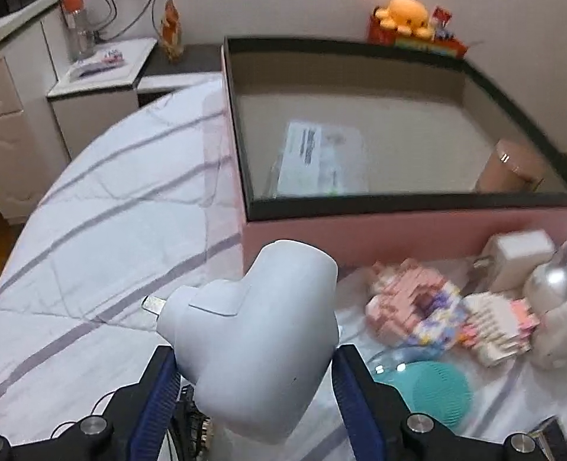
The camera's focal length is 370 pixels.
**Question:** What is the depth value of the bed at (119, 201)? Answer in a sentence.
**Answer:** Relative to the camera, the bed at (119, 201) sits at a depth of 24.1 centimetres.

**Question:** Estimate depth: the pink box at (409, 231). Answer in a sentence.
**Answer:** The photo places the pink box at (409, 231) at a depth of 20.3 centimetres.

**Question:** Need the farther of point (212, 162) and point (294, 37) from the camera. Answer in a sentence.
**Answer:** Of point (212, 162) and point (294, 37), the one sitting further away is point (294, 37).

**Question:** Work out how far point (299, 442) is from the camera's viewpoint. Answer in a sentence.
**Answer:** The camera's distance to point (299, 442) comes out to 15.0 centimetres.

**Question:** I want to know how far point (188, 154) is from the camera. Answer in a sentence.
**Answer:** From the lens, point (188, 154) is about 28.1 centimetres away.

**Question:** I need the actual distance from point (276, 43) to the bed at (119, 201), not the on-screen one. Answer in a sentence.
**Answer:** The bed at (119, 201) lies at a distance from point (276, 43) of about 21.9 centimetres.

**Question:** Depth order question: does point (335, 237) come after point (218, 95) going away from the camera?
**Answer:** no

